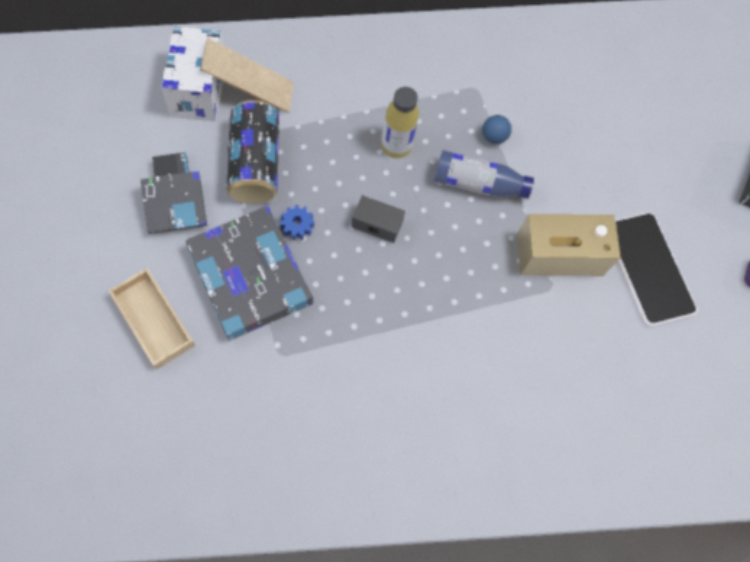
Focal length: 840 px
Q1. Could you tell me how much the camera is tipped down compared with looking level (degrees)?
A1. about 70 deg

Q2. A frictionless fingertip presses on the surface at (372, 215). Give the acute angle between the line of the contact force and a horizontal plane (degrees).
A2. about 89 deg

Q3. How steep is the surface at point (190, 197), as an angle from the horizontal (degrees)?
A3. about 17 deg

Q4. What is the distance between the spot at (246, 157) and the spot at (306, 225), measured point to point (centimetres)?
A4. about 11.5 cm

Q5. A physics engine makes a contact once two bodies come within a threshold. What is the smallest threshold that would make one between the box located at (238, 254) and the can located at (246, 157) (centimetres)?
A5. about 1.3 cm

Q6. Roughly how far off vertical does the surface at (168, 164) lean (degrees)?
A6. about 90 deg

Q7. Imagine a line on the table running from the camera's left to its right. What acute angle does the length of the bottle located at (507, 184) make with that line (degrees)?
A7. about 14 deg

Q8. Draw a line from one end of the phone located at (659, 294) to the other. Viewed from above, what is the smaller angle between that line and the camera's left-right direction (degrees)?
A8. about 74 deg

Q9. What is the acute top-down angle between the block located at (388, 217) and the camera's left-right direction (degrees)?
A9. about 21 deg

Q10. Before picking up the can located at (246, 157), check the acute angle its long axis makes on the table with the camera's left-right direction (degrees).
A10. about 89 deg

